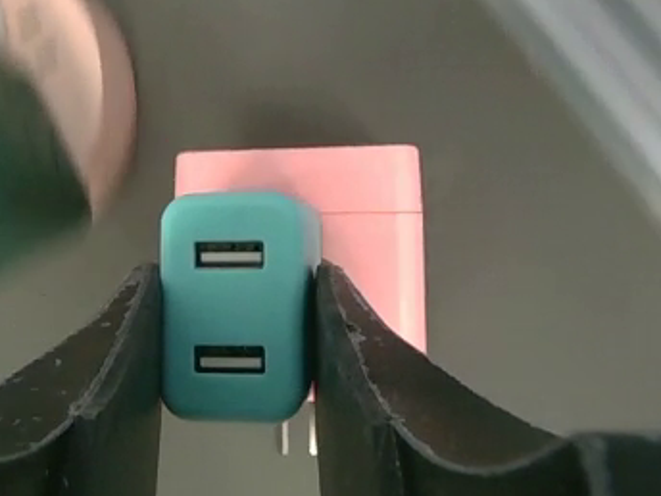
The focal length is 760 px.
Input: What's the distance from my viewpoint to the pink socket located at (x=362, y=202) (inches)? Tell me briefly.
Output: From the lens, the pink socket located at (x=362, y=202) is about 6.5in away.
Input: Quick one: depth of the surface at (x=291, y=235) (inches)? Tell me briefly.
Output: The camera is separated from the surface at (x=291, y=235) by 5.0in.
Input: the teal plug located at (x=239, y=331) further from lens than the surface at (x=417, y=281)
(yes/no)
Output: No
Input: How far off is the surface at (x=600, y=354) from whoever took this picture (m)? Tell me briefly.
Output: The distance between the lens and the surface at (x=600, y=354) is 0.228m.
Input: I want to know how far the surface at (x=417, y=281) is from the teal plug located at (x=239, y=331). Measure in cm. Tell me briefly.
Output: As the crow flies, the surface at (x=417, y=281) to the teal plug located at (x=239, y=331) is 6.7cm.
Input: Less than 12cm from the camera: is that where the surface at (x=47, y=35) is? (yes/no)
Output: No
